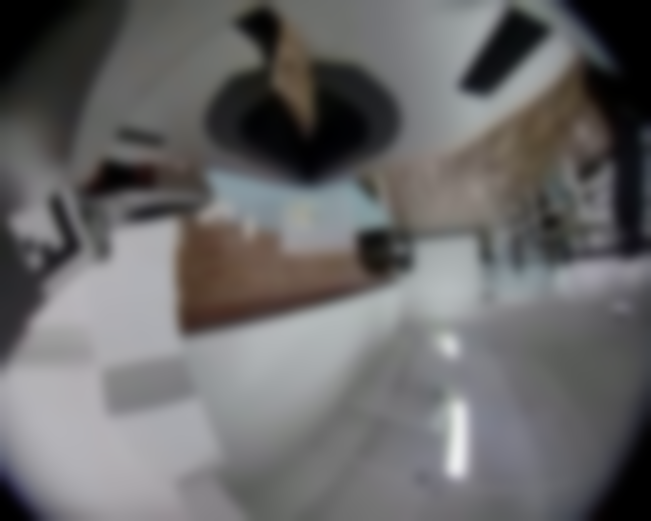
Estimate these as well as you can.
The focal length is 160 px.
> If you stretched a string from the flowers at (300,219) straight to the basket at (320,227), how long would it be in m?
About 0.1 meters
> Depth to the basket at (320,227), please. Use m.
About 0.7 meters
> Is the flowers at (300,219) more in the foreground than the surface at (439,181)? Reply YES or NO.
YES
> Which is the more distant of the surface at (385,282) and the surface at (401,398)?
The surface at (385,282)
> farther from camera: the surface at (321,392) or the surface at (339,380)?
The surface at (339,380)
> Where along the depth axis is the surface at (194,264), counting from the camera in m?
About 0.8 meters
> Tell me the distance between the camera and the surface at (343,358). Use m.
About 1.8 meters
